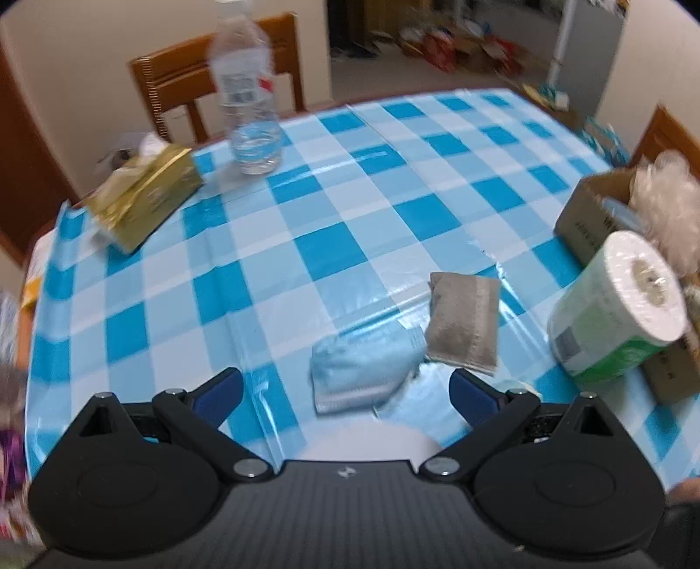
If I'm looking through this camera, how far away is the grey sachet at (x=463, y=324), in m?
0.248 m.
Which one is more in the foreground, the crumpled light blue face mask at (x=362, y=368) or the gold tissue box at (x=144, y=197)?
The crumpled light blue face mask.
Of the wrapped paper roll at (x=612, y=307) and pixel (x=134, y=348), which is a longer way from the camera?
Pixel (x=134, y=348).
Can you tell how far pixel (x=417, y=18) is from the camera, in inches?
98.1 in.
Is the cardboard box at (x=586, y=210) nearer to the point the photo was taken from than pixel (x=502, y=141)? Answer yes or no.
Yes.
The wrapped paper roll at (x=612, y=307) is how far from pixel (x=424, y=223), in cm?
20.5 cm.
